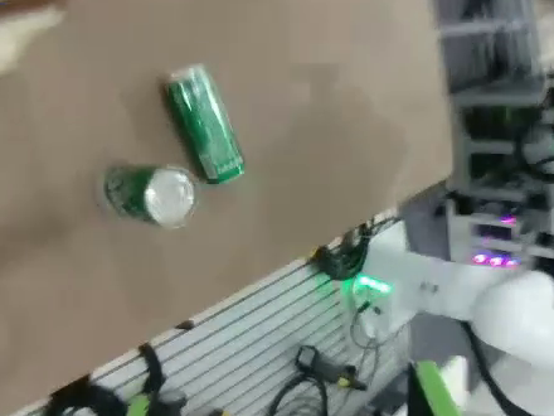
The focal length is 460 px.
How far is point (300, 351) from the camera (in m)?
0.850
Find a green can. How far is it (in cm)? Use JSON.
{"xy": [195, 102], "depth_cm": 48.6}
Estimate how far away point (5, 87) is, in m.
0.378
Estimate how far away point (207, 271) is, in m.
0.595
